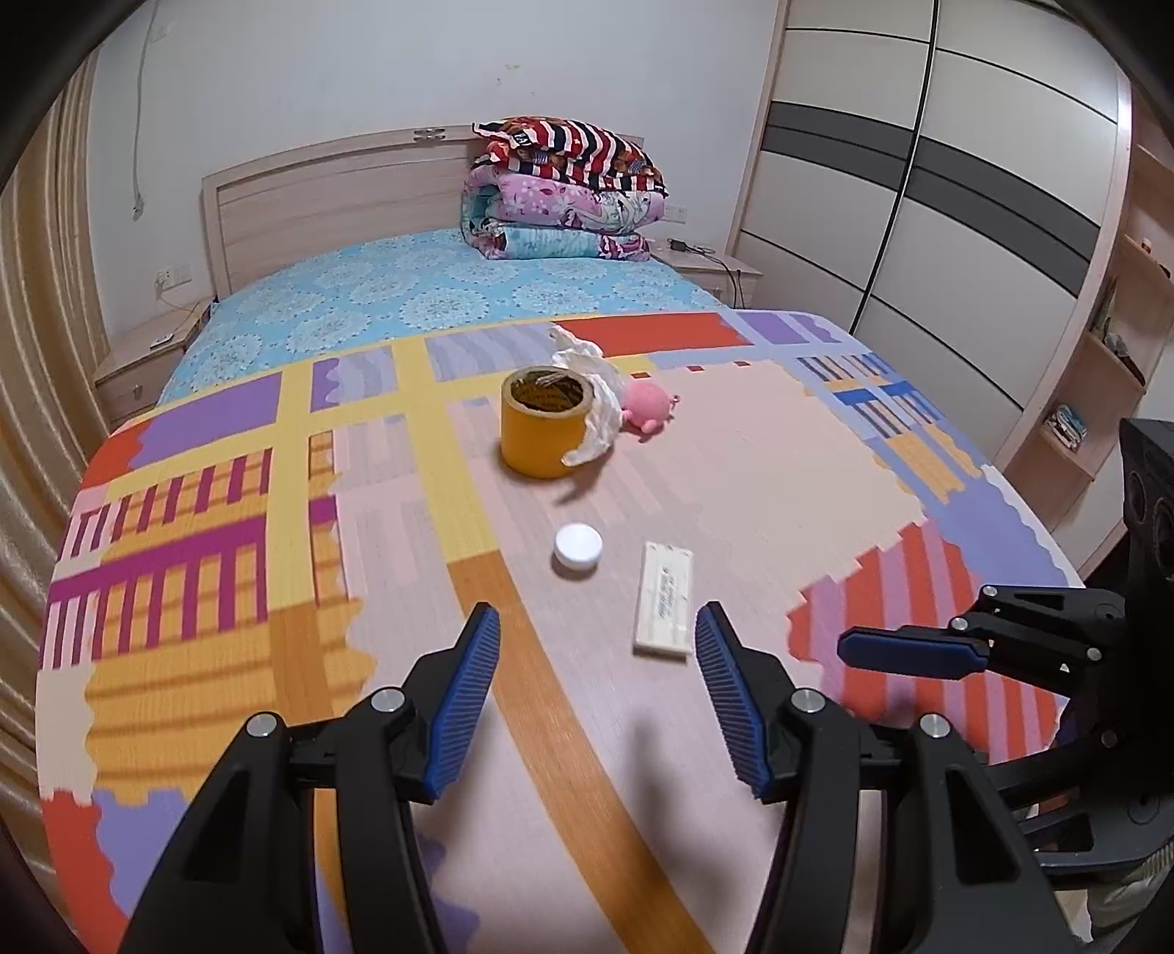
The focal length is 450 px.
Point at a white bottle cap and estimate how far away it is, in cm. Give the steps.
Location: (579, 547)
Edges: (578, 523), (578, 571)
Apparent span = 571 - 523 = 48 px
Actual span ≈ 2.1 cm
Depth = focal length × actual span / apparent span = 450 × 2.1 / 48 = 19.7 cm
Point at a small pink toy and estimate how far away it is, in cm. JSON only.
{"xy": [645, 408], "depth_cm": 26.0}
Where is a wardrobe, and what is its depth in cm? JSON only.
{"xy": [916, 184], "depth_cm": 107.5}
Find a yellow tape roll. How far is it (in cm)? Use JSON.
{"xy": [546, 420], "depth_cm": 20.5}
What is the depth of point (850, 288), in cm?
156.2
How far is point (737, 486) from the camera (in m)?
0.251
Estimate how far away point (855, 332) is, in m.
1.621
